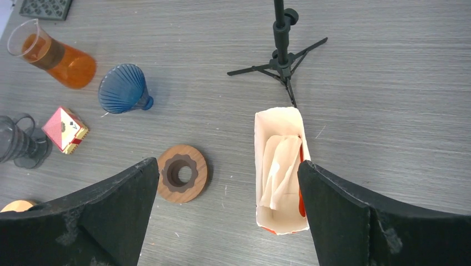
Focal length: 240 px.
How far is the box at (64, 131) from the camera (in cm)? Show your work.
Real size ≈ 7.2 cm
Opposite edges: (54, 143), (77, 116)
Apparent size = √((77 − 54)² + (143 − 116)²) = 35 px
Distance = focal length × real size ÷ apparent size = 240 × 7.2 ÷ 35 = 49.4 cm
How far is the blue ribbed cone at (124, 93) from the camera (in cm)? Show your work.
Real size ≈ 8.5 cm
Opposite edges: (121, 64), (127, 111)
Apparent size = √((127 − 121)² + (111 − 64)²) = 47 px
Distance = focal length × real size ÷ apparent size = 240 × 8.5 ÷ 47 = 43.4 cm
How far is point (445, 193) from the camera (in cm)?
33.6
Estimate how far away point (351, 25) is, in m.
0.430
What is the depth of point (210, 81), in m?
0.470
